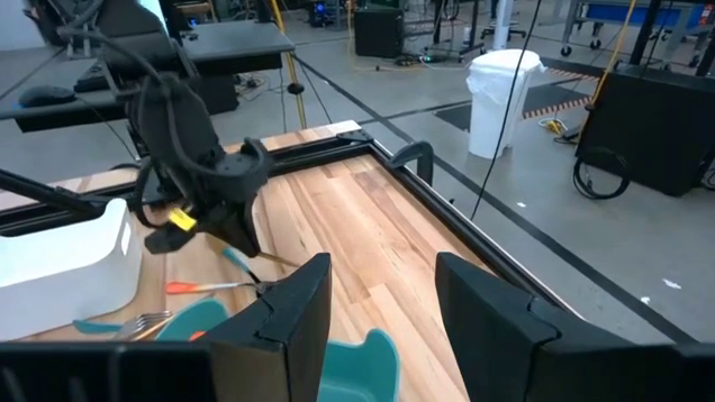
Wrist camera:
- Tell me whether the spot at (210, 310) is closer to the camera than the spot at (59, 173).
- Yes
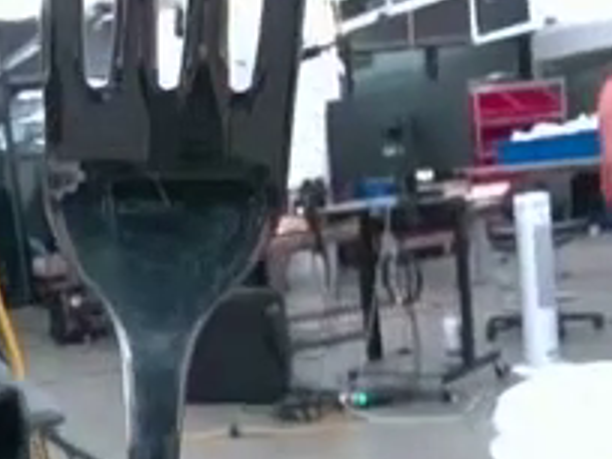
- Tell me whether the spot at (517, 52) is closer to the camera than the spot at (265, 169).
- No
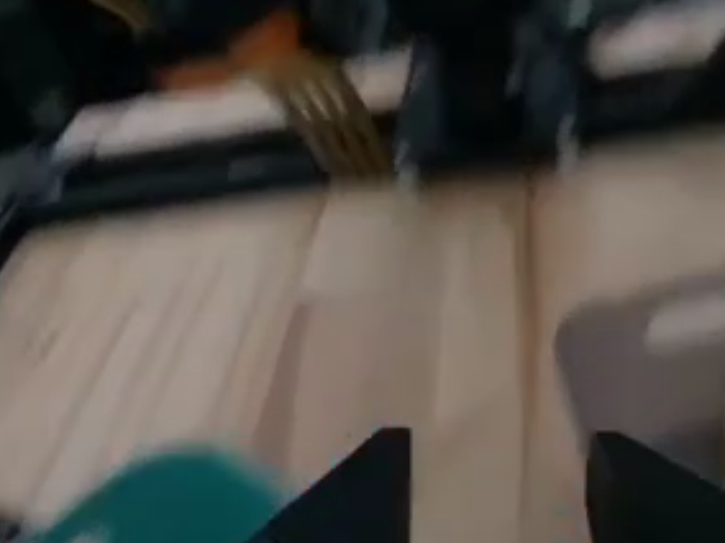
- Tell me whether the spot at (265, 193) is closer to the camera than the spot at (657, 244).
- No
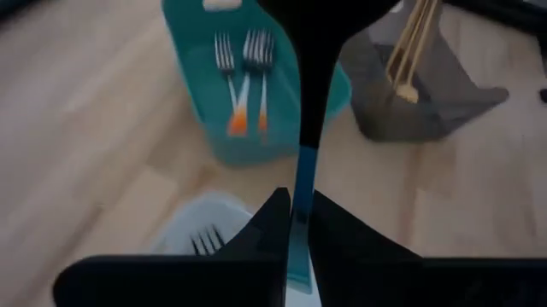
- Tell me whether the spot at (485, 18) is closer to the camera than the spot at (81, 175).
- No
